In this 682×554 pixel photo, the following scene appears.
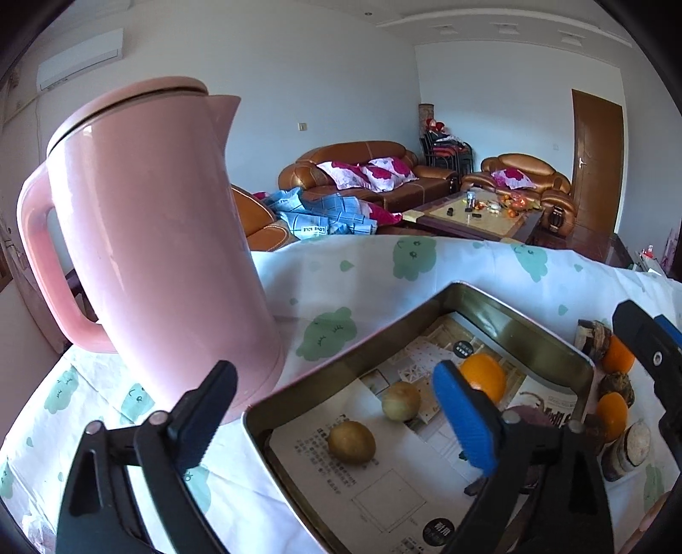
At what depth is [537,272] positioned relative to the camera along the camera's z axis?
20.8 centimetres

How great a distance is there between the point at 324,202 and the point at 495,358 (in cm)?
131.9

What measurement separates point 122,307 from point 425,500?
20.9 cm

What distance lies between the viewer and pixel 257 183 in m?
2.259

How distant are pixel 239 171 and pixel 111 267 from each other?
2.400m

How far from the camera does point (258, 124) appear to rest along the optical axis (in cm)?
202.9

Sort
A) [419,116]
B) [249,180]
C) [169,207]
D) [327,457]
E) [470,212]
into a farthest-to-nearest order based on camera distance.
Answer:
[419,116] > [249,180] > [470,212] > [327,457] > [169,207]

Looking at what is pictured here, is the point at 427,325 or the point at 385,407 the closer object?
the point at 385,407

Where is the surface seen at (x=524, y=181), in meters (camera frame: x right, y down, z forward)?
(2.327, -1.342, 2.343)

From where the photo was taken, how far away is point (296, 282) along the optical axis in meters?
0.267

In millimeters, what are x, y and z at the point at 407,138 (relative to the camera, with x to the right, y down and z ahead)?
(1137, -2345, 3381)

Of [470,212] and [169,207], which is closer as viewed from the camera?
[169,207]

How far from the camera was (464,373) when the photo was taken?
15.1 centimetres

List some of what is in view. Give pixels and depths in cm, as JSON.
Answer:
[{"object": "pink metal tin", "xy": [515, 324], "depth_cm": 17.2}, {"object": "tall pink kettle", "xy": [158, 252], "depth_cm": 11.4}]

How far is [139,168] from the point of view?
0.089 metres

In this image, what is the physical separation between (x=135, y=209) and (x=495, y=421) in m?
0.172

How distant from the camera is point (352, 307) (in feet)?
0.823

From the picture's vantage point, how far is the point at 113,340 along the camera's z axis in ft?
0.437
